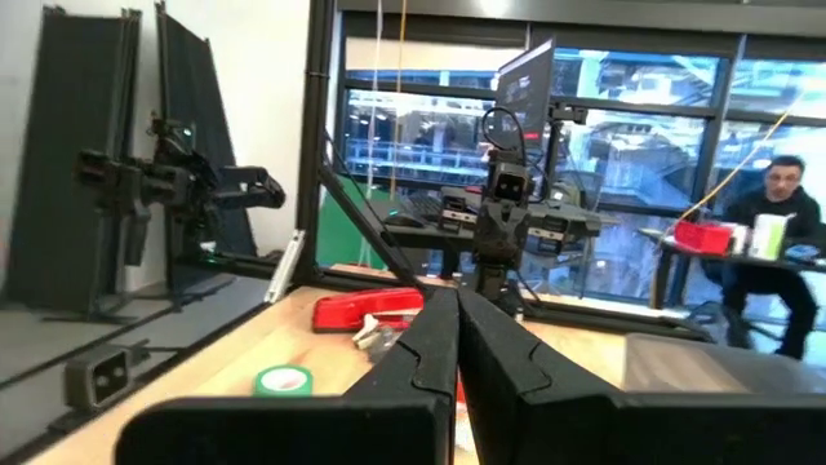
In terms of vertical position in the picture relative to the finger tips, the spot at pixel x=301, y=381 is further down.
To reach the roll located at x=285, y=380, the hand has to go left.
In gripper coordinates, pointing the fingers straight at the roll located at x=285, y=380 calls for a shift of 0.16 metres left and 0.25 metres down.
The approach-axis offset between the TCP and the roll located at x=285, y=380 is 0.26 metres.
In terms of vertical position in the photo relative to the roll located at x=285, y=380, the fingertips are further up.
